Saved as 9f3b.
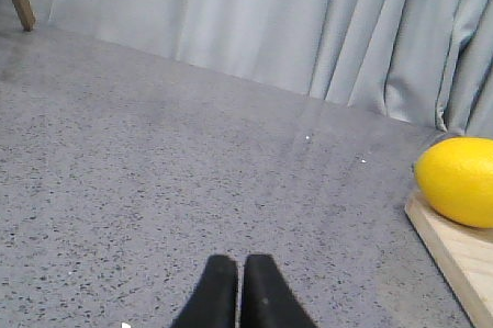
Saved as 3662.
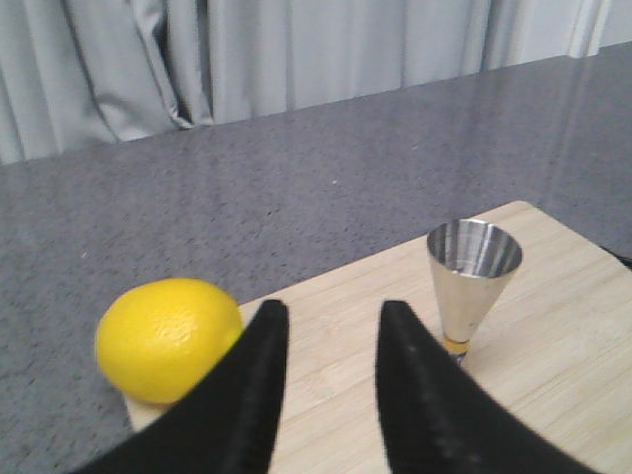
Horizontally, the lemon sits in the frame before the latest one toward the right.
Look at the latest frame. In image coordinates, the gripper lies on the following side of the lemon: right.
